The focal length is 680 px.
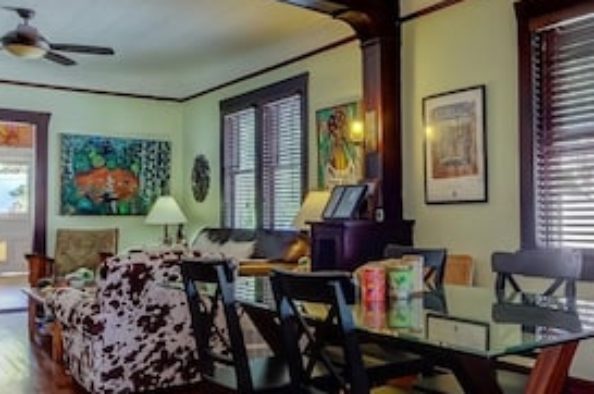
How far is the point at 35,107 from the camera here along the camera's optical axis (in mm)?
8158

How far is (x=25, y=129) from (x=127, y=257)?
867 centimetres

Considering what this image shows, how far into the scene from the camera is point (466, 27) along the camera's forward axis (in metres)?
4.37

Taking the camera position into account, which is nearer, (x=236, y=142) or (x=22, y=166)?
(x=236, y=142)

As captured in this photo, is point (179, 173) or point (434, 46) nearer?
point (434, 46)

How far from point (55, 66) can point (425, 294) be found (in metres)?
6.26

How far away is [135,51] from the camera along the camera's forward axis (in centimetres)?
710

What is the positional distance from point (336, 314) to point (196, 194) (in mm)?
6792

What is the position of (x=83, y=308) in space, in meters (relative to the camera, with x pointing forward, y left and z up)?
(4.27, 1.23, -0.64)

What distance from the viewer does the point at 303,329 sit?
224 centimetres

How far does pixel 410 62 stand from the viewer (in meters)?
4.84

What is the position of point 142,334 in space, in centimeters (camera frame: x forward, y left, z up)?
(421, 88, -79)

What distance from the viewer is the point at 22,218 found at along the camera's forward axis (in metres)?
12.2

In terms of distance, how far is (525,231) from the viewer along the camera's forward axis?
3.93m

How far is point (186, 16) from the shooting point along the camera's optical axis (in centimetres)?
580

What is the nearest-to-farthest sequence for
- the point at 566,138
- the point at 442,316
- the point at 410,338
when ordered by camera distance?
1. the point at 410,338
2. the point at 442,316
3. the point at 566,138

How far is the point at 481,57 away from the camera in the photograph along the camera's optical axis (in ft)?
13.9

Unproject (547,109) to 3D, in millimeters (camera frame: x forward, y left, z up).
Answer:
(3836, -1477, 514)

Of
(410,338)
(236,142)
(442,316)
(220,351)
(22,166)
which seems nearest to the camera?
(410,338)

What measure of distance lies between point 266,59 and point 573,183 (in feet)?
13.3

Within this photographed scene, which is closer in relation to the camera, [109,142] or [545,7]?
[545,7]

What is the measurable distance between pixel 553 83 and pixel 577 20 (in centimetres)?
38

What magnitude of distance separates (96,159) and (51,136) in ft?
1.84
